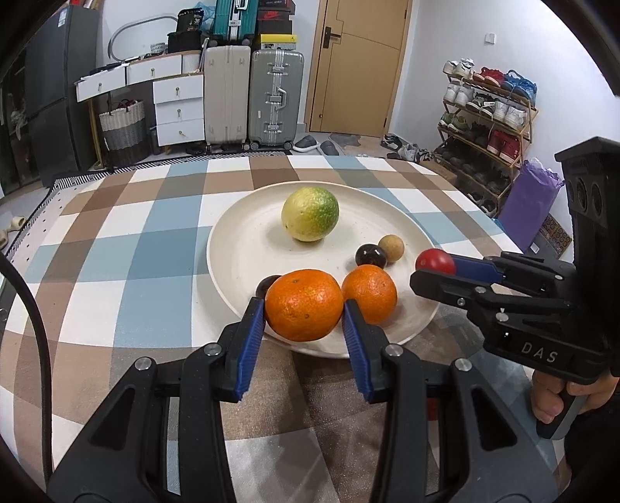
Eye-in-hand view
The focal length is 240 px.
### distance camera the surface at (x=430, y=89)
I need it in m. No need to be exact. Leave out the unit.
1.59

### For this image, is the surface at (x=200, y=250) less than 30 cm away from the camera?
yes

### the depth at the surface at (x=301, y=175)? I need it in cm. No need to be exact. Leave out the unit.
34

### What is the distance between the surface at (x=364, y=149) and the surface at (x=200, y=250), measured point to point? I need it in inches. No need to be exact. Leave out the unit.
77

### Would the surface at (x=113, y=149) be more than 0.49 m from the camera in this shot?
yes

